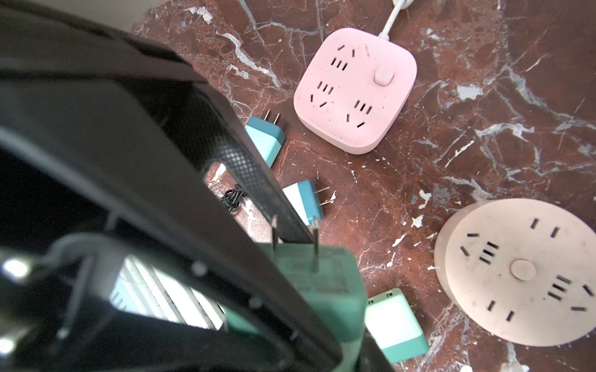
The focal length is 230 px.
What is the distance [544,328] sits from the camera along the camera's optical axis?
170 mm

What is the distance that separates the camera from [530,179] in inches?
8.09

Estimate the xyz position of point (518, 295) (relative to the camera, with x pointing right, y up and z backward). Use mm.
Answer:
(164, -77, -175)

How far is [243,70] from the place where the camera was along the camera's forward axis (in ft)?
0.964

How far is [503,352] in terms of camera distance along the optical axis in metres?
0.197

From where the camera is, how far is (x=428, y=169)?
22.7 centimetres

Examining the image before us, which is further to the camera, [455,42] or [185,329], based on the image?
[455,42]

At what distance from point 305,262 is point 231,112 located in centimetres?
5.7

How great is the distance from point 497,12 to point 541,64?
0.060 m

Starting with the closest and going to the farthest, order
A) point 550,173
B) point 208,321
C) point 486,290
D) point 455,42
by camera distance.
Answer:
point 486,290, point 550,173, point 455,42, point 208,321

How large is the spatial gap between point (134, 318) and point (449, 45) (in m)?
0.307

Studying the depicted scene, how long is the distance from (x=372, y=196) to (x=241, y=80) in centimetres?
20.9

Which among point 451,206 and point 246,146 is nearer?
point 246,146

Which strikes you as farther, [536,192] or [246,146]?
[536,192]

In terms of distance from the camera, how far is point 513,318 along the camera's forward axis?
0.175 meters

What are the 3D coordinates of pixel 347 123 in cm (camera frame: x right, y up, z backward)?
(4.7, 5.6, -22.1)

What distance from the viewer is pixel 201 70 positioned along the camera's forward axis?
312 millimetres

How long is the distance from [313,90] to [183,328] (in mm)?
219

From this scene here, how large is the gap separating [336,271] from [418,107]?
221 millimetres

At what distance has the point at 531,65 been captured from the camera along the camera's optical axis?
21.5cm

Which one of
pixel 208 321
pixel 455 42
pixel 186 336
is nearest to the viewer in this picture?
pixel 186 336

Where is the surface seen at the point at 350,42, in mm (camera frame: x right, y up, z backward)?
(51, 132, -229)

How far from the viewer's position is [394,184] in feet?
0.764
